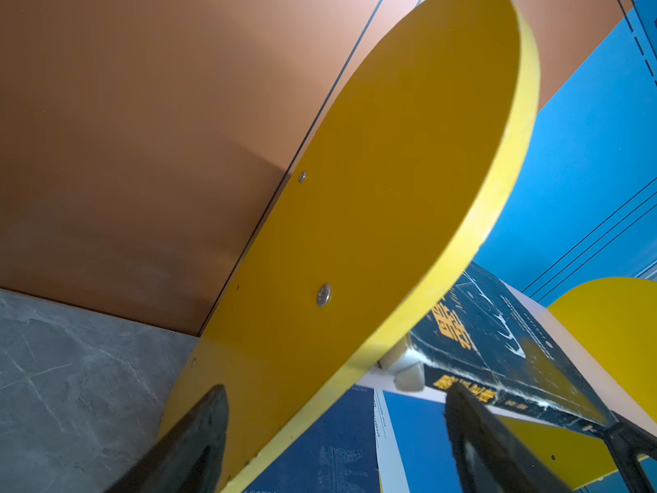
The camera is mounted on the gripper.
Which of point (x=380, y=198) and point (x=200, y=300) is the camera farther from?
Point (x=200, y=300) sits farther back.
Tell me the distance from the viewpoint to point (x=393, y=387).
Close to 11.5 cm.
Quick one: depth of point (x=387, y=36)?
It's 18.2 cm away.
